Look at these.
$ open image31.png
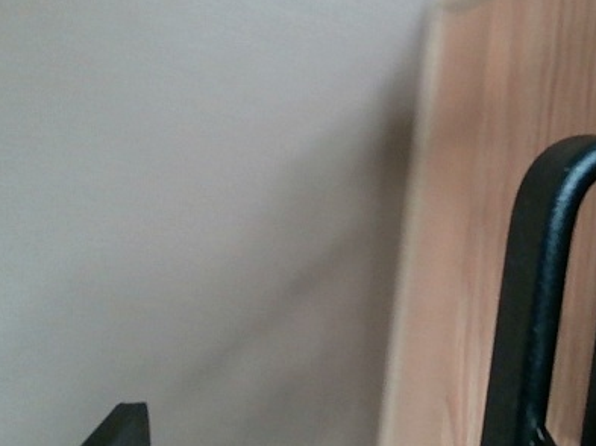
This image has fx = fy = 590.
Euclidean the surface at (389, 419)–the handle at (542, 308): 11.7 inches.
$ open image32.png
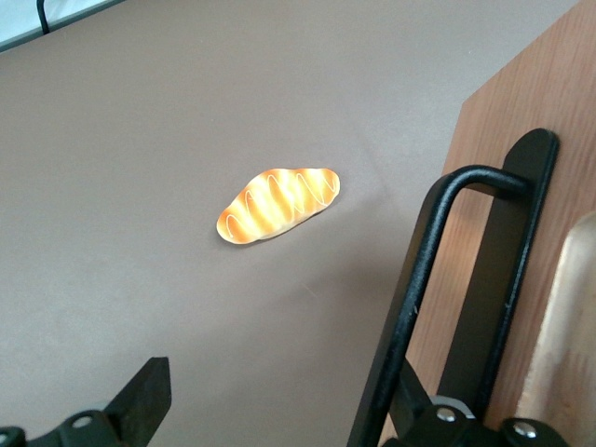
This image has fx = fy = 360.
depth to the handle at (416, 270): 4.8 inches.
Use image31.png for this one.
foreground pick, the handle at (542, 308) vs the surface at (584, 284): The handle at (542, 308).
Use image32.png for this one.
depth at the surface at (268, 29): 15.8 inches.
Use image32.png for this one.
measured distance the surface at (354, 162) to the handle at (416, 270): 11.3 inches.
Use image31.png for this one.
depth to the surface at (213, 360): 14.5 inches.
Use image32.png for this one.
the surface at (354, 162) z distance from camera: 15.5 inches.
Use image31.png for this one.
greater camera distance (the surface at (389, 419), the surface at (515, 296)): The surface at (389, 419).
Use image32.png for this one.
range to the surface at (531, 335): 4.6 inches.
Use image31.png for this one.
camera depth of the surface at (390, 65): 14.0 inches.
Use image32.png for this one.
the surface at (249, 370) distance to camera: 14.9 inches.
